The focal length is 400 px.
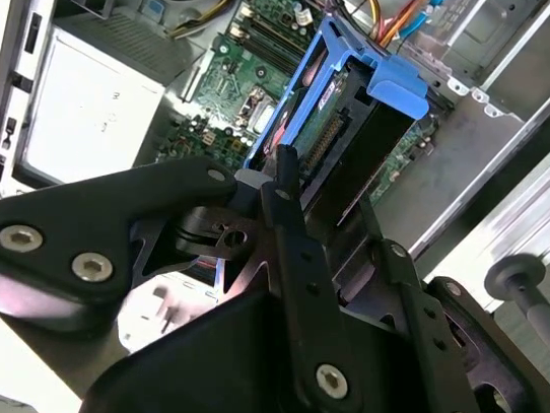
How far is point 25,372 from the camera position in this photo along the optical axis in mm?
67

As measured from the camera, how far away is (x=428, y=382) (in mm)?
73

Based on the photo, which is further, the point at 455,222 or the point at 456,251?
the point at 456,251

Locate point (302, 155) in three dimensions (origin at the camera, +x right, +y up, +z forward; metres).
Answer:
(0.010, 0.018, 0.147)

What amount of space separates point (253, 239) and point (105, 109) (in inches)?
9.21

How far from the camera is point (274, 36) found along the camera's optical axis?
0.389m

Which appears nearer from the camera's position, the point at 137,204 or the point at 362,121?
the point at 137,204

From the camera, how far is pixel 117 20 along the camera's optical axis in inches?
13.54

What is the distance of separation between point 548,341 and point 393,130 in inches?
19.50

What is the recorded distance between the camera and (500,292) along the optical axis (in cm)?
55.4

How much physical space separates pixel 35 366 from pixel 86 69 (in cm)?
26.6

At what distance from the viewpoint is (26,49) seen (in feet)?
0.882

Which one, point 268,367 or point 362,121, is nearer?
point 268,367

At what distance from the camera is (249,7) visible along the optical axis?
0.384m

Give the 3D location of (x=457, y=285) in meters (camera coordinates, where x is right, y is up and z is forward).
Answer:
(0.055, -0.024, 0.118)

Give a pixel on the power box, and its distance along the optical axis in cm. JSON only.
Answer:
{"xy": [83, 114], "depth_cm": 30.0}

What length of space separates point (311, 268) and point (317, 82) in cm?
8.4

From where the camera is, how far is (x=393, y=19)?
1.107 ft
